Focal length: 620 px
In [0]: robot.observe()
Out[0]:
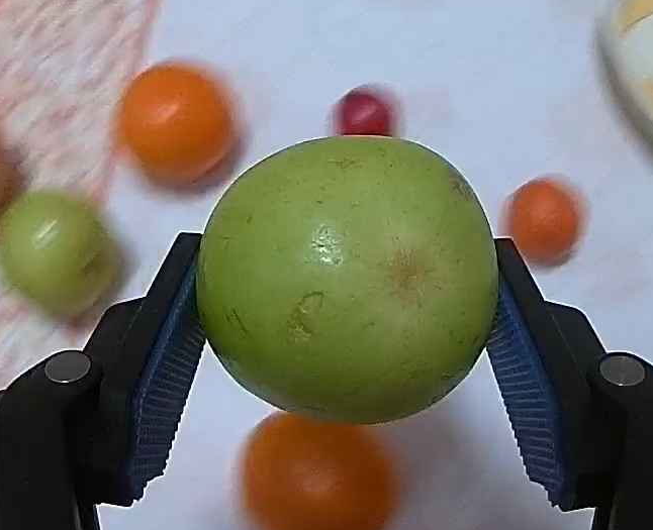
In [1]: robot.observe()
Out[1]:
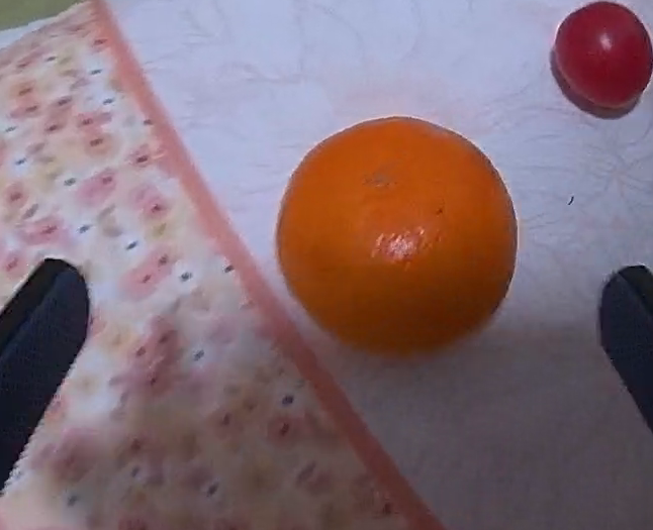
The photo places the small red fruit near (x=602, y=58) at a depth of 16 cm.
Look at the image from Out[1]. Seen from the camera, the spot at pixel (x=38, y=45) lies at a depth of 20 cm.
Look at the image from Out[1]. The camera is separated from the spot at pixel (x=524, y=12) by 19 cm.
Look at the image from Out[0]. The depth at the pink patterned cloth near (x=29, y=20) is 33 cm.
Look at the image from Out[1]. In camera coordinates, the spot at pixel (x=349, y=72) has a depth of 19 cm.
